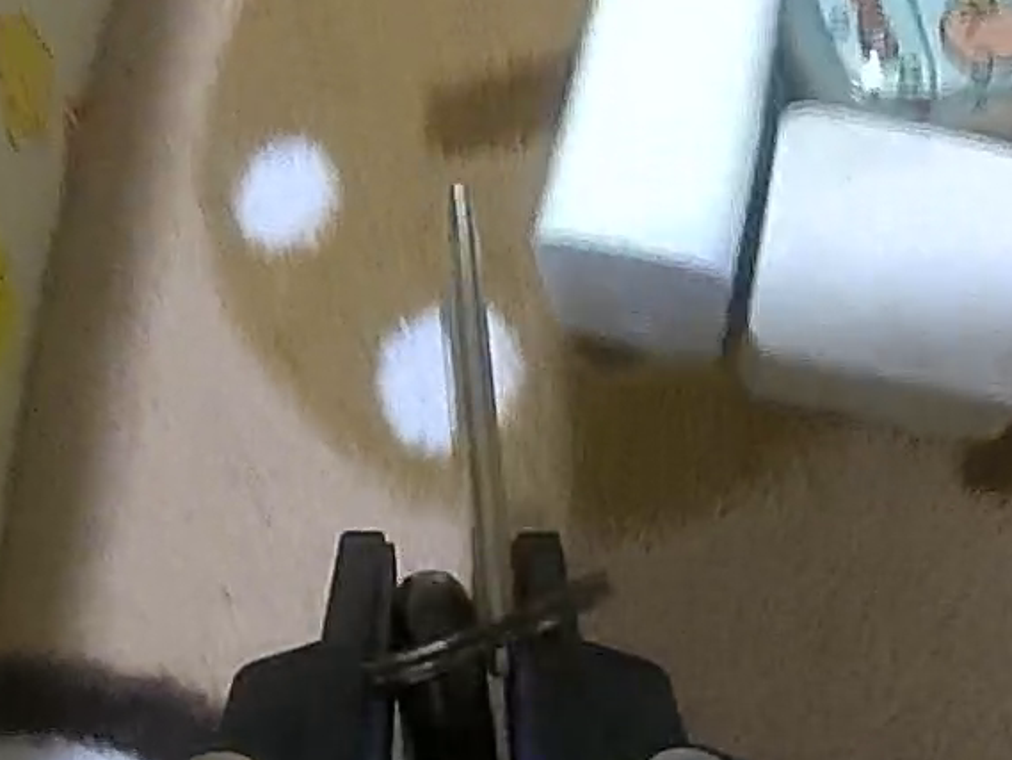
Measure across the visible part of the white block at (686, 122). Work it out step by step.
Actual size ≈ 2.9 cm
Endpoints: (567, 99), (761, 137)
Apparent size = sqrt((761 - 567)^2 + (137 - 99)^2) = 198 px
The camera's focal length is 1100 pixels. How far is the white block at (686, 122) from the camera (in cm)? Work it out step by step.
Depth = focal length * actual size / apparent size = 1100 * 2.9 / 198 = 16.1 cm
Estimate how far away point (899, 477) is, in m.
0.171
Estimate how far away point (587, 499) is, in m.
0.181
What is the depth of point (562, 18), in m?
0.215
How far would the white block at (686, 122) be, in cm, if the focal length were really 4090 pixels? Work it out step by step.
Depth = focal length * actual size / apparent size = 4090 * 2.9 / 198 = 59.9 cm
